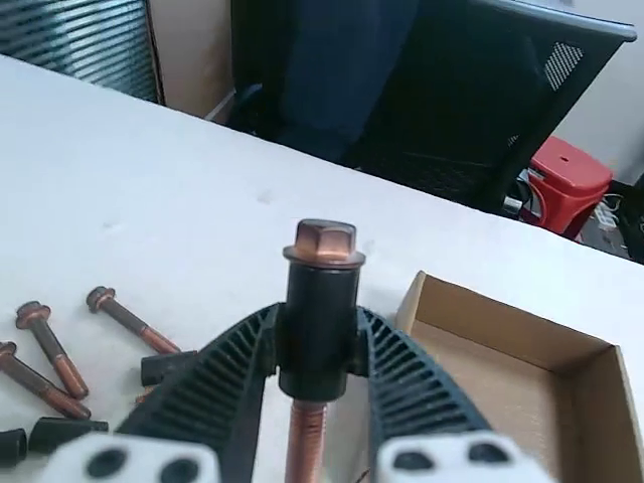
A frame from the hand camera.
Give me the depth of point (261, 447). Round it. It's about 26cm away.
From the camera, how far is point (55, 123)? Round it. About 47cm.
From where this photo was taken, how far away is the sleeved bolt at (320, 292)? Round it. 11cm from the camera.
Report the depth value at point (317, 430). Round it. Roughly 13cm from the viewpoint.
